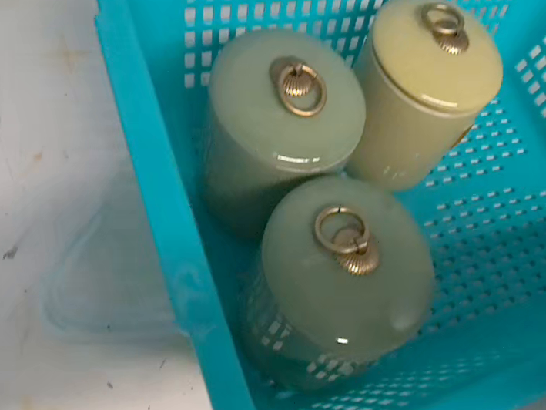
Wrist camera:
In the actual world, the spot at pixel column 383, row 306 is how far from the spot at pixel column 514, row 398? Best guess: 6.1 centimetres.
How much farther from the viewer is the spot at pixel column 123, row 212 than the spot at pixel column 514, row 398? 11.9 centimetres, approximately.
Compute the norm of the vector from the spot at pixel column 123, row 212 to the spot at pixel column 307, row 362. Best guess: 14.6 centimetres.
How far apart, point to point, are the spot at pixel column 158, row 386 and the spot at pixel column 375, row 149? Around 18.4 centimetres.
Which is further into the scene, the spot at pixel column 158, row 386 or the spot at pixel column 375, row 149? It's the spot at pixel column 375, row 149.
